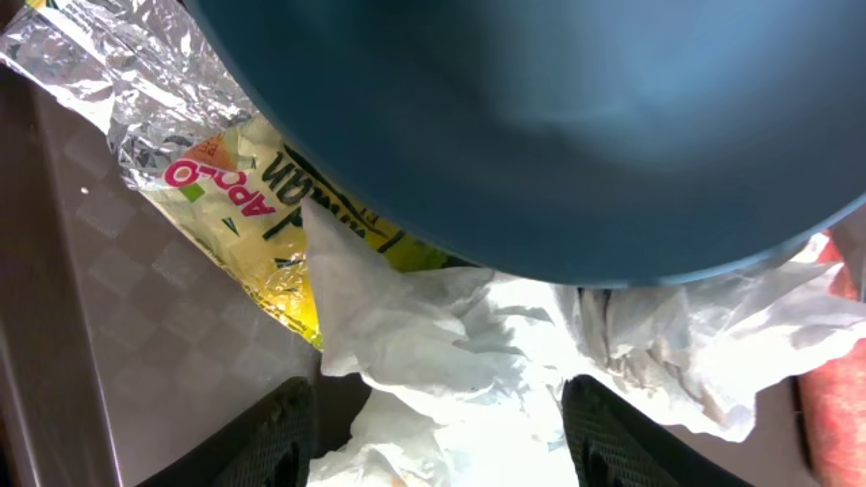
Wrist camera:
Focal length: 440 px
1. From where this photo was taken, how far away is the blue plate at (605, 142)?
5.5 inches
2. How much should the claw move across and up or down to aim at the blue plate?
Right 2.2 inches; up 1.6 inches
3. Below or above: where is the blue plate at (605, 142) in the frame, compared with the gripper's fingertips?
Above
